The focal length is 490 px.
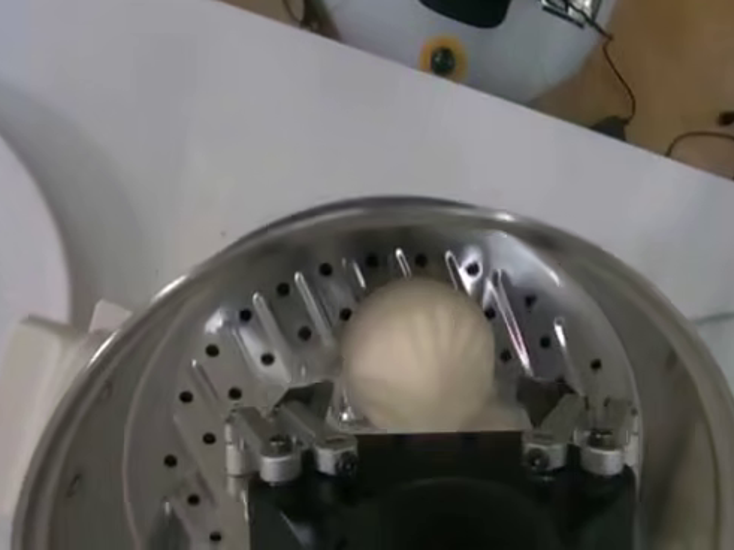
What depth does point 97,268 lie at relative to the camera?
0.39 metres

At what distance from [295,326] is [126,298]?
191 millimetres

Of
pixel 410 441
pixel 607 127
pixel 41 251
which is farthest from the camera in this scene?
pixel 607 127

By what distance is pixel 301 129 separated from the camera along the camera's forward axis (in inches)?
14.93

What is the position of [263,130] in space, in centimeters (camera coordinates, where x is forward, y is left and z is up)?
(37.9, 7.6, 10.8)

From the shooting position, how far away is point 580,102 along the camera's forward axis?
3.451 ft

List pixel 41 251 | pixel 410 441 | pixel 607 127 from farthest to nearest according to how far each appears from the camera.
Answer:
pixel 607 127, pixel 41 251, pixel 410 441

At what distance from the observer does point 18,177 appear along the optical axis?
35.5 cm

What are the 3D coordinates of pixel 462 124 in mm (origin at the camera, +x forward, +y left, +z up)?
(382, -75, 117)

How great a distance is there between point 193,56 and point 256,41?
0.05 metres

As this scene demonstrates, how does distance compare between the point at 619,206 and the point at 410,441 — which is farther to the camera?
the point at 619,206

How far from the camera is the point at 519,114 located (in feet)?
1.25

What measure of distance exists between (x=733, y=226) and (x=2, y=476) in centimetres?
51.6

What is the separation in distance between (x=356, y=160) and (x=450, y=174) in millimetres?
75

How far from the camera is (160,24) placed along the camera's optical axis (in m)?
0.37

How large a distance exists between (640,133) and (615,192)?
32.64 inches

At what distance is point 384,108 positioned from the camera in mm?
378

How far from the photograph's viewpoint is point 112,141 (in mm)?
377

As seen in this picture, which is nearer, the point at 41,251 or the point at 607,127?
the point at 41,251

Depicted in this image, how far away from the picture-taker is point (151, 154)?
14.94 inches

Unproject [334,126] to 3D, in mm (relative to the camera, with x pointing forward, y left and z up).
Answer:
(379, 24, 113)

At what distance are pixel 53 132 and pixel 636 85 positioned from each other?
1117mm

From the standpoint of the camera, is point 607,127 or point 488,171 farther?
point 607,127
